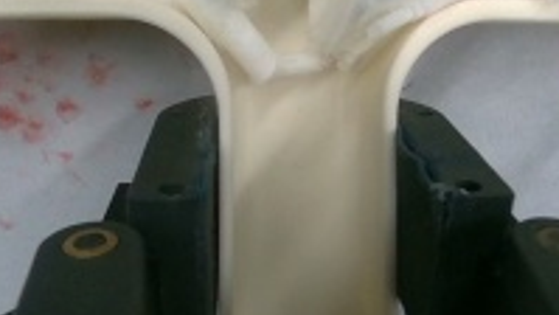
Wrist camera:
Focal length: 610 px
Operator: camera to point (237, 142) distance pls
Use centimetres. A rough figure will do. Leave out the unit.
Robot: 10
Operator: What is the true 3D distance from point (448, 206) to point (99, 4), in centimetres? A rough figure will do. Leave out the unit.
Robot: 5
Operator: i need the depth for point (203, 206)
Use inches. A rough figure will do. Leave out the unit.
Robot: 3
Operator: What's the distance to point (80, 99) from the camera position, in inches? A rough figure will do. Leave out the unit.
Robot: 4
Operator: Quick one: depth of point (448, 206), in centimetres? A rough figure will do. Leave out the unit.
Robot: 7
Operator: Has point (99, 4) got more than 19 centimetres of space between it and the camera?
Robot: no
